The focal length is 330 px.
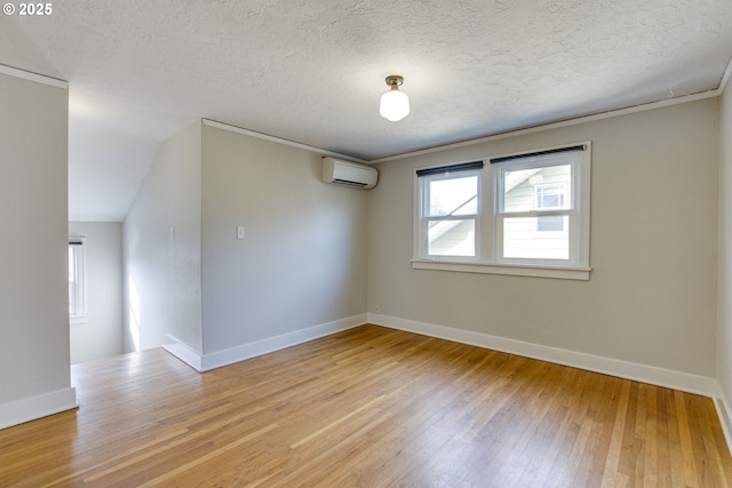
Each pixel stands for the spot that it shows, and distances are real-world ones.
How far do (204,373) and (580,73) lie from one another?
379 cm

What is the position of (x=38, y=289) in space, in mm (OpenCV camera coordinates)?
(-2185, 305, 2201)

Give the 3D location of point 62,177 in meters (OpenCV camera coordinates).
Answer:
(-2.12, -0.46, 2.31)

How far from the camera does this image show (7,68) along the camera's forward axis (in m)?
2.07

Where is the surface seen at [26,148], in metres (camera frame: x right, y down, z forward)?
(-2.22, -0.63, 2.16)

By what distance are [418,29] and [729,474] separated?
2.80 m

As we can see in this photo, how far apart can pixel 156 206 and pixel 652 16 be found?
4.56 meters

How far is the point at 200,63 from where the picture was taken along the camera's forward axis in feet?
6.86

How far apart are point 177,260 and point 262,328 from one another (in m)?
1.11

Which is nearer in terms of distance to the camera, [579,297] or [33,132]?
[33,132]

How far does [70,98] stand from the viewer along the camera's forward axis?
2.55 m

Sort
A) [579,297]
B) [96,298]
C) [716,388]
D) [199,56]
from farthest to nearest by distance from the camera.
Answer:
1. [96,298]
2. [579,297]
3. [716,388]
4. [199,56]

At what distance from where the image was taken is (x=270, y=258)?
3.57 metres

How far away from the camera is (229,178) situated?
3221 millimetres

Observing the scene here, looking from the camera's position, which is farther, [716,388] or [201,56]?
[716,388]

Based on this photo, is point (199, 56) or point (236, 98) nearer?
point (199, 56)

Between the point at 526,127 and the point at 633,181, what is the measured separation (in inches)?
41.3

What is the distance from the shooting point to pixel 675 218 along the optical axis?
2.63 m

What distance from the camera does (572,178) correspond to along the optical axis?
313 centimetres

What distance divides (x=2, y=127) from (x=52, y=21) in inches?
34.6

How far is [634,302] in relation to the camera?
281cm

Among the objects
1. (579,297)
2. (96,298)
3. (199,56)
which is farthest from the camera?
(96,298)

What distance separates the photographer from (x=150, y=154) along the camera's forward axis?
151 inches
